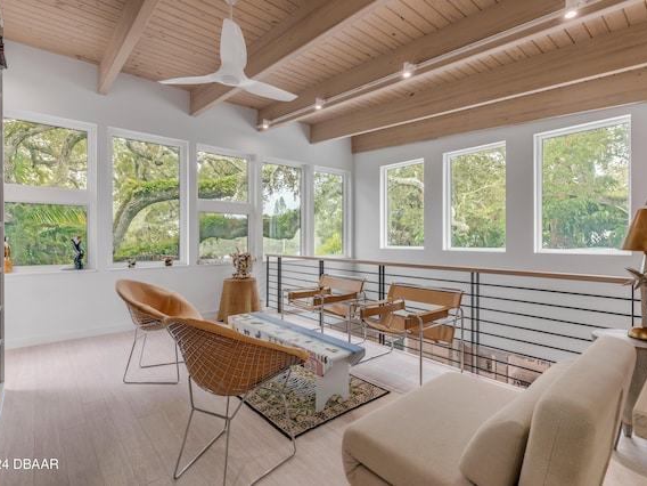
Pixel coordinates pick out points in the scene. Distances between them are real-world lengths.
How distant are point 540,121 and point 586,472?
4505 millimetres

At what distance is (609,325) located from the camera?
3.89 metres

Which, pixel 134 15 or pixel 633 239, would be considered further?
pixel 134 15

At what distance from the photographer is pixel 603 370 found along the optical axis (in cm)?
104

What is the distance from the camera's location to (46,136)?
3892 mm

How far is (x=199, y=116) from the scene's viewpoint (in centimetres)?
481

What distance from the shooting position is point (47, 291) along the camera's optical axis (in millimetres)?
3766

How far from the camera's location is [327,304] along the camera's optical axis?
150 inches

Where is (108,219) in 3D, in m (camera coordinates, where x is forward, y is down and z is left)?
(4.14, -0.27, 2.44)

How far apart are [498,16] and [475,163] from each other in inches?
98.7

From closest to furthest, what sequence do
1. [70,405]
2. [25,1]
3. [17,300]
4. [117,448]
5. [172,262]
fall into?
[117,448]
[70,405]
[25,1]
[17,300]
[172,262]

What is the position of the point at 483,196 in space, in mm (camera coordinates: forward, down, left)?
(4985, -650, -2261)

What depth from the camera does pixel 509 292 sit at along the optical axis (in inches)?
183

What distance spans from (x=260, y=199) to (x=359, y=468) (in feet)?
14.8

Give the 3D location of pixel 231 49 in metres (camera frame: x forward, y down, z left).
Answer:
(2.31, -1.24, 0.58)

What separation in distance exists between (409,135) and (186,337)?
4960 mm

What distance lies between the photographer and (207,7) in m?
2.97

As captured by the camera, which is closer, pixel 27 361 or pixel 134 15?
pixel 134 15

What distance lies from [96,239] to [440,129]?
4722 mm

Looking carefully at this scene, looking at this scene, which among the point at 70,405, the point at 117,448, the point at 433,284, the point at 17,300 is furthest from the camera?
the point at 433,284

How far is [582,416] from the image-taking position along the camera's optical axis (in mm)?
833

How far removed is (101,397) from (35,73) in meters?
3.31

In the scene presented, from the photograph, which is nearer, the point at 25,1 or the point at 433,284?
the point at 25,1
